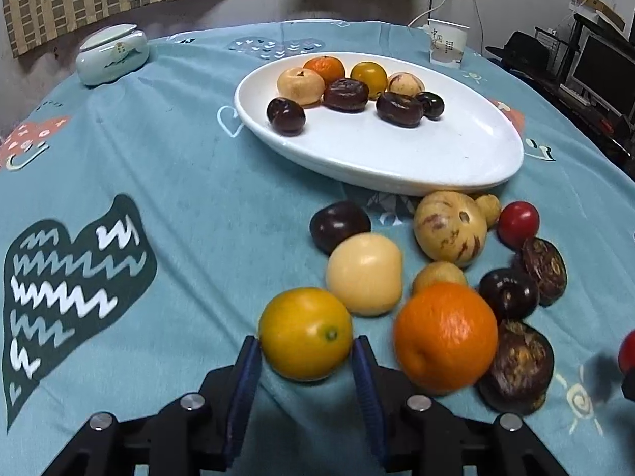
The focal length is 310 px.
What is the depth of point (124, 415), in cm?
11.3
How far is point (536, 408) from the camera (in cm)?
10.5
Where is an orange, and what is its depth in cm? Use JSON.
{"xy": [445, 332], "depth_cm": 10.4}
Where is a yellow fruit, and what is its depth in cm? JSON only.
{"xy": [306, 327], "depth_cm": 10.8}
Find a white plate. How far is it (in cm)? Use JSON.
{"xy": [473, 148], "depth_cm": 24.0}
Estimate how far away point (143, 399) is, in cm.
11.8
